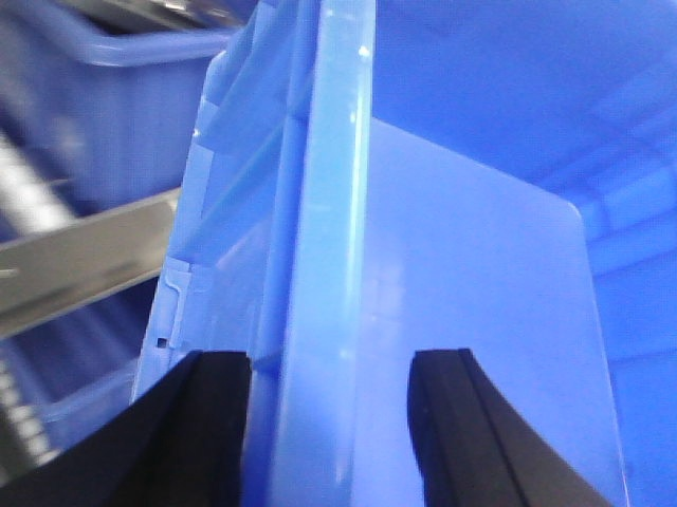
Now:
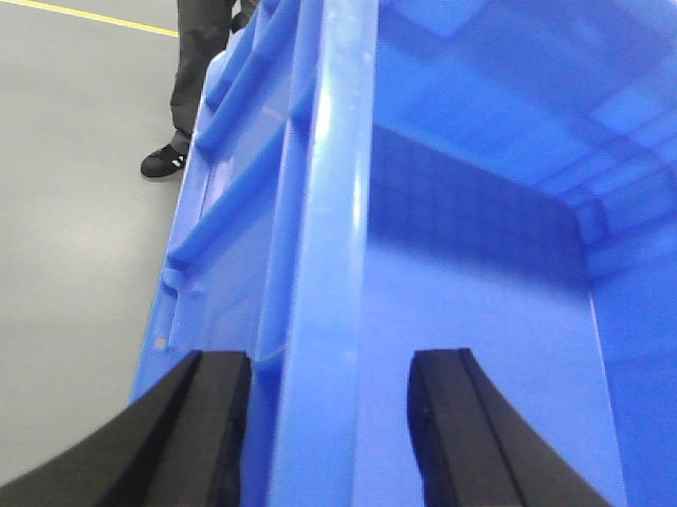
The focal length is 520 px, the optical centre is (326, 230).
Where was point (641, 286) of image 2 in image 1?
[645, 285]
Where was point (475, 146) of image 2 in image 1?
[478, 144]
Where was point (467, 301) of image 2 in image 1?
[469, 300]
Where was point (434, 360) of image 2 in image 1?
on the gripper
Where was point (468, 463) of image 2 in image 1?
on the gripper
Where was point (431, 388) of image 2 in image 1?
on the gripper
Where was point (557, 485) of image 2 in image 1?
on the gripper
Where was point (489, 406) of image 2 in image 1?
on the gripper
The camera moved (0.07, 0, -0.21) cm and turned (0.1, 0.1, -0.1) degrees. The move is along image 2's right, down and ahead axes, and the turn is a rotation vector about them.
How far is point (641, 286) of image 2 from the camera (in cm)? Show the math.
Match in image 1: (645, 285)
Lens distortion: small
Without the rotation = (645, 285) rotated by (-0.1, -0.1, 0.1) degrees = (644, 286)
Disparity in x = 644 - 641 = 3 px, too small to triangulate
Depth ≈ 35.2 cm
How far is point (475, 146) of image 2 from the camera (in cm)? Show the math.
Match in image 1: (478, 144)
Lens distortion: small
Without the rotation = (478, 144) rotated by (-0.1, -0.1, 0.1) degrees = (477, 145)
Disparity in x = 477 - 475 = 2 px, too small to triangulate
Depth ≈ 34.7 cm
